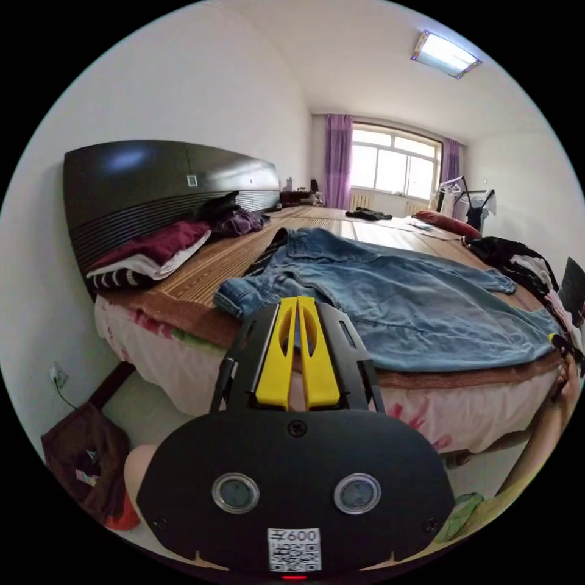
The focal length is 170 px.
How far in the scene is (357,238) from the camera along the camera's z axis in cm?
74.5

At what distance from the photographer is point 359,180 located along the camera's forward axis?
3.62 m

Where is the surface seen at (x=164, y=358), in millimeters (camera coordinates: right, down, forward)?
(-248, 112, 258)

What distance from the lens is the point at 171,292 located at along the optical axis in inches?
13.24

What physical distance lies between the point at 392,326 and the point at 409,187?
16.615 feet

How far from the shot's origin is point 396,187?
11.258 feet

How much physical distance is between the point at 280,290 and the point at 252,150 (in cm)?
198.1

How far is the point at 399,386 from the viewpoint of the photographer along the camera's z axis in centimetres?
18.7

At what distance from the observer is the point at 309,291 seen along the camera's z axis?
30.1 centimetres

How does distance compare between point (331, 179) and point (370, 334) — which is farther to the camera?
point (331, 179)

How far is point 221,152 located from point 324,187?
347.9cm

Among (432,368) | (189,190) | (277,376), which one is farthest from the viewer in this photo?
(189,190)

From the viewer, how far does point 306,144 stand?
9.683ft

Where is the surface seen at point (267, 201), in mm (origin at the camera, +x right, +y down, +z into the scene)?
(-336, -1154, 1840)

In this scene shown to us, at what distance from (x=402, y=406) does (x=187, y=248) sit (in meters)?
0.65

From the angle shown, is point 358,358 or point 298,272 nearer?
point 358,358

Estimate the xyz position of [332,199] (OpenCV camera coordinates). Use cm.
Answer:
(92.0, -248.3, 384.6)

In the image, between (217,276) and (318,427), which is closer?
(318,427)

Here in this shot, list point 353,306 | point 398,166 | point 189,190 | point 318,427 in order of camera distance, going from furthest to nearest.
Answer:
point 398,166 > point 189,190 > point 353,306 > point 318,427

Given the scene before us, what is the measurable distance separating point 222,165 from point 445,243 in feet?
5.64

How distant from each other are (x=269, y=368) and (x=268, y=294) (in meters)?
0.21

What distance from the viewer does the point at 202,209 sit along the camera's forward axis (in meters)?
0.78

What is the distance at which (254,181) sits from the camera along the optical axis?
4.951 feet
